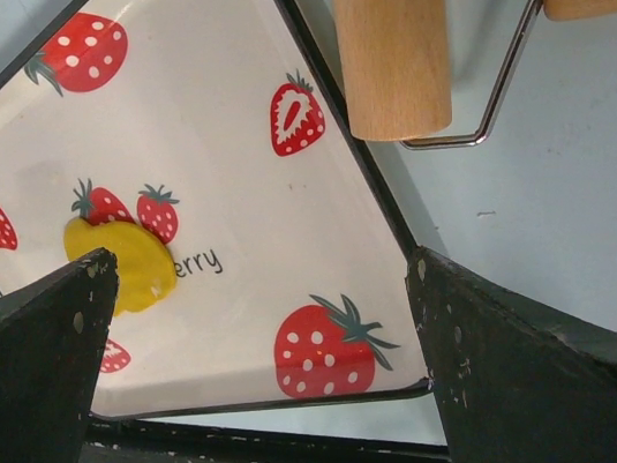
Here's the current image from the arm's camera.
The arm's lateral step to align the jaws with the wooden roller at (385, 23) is 43mm to the right.
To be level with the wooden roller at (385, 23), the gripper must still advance 74mm.
